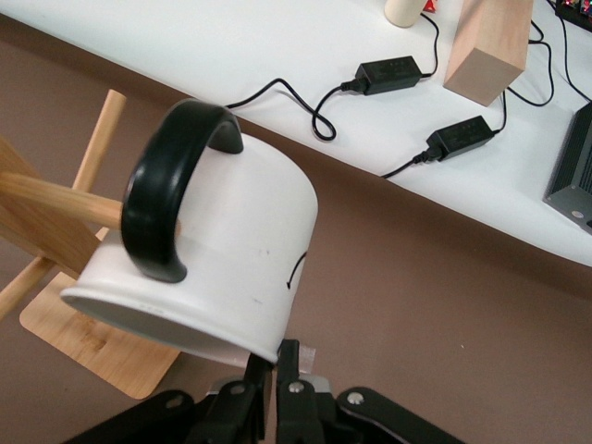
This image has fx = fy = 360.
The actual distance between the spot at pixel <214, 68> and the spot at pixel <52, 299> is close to 39 cm.
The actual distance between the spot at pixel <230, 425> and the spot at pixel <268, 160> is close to 10 cm.
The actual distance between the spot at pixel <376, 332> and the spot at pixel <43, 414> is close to 37 cm.
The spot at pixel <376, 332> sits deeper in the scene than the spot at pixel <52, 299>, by 7 cm.
